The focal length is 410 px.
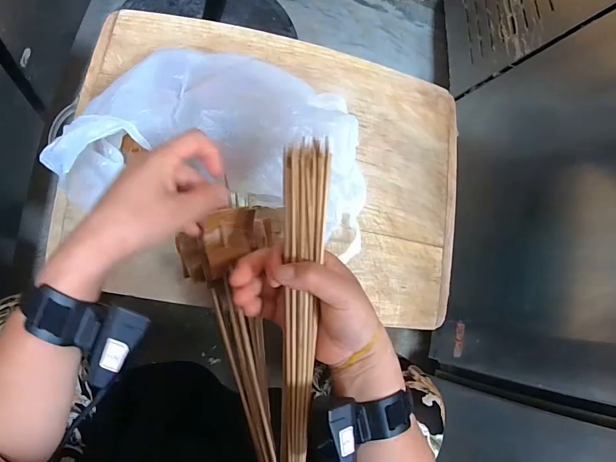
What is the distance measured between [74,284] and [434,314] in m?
0.43

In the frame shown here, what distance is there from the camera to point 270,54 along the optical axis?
46.4 cm

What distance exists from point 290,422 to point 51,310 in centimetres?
21.5

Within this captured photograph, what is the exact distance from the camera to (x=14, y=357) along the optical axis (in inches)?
8.01

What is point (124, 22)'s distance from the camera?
40.8 centimetres

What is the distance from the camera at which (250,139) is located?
0.36 m

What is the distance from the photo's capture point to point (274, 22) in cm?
84.1

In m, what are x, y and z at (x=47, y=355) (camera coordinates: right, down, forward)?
(-0.173, 0.084, 0.223)

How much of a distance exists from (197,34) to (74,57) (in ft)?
1.01

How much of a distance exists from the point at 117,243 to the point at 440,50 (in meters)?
1.07

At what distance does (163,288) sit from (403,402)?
258mm

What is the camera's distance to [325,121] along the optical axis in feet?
1.25

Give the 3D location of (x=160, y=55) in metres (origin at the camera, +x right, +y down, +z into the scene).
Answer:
(-0.151, -0.187, 0.382)

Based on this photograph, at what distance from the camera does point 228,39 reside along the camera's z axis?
451mm

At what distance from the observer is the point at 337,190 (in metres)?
0.40

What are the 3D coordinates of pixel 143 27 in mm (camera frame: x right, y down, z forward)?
(-190, -246, 415)

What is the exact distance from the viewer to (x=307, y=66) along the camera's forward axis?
0.48m

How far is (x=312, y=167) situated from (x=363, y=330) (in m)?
0.13
